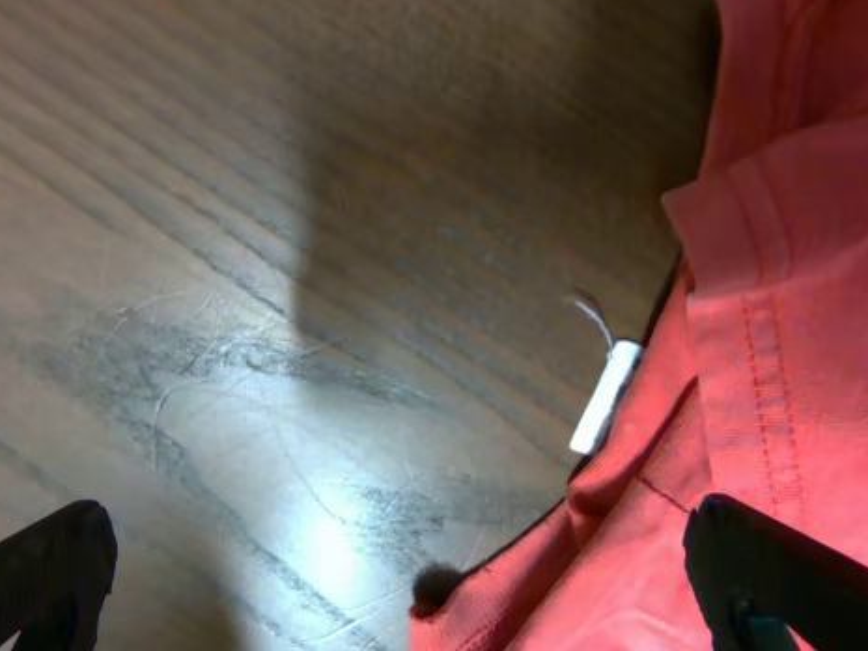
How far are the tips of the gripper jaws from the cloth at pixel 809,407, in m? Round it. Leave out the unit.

0.11

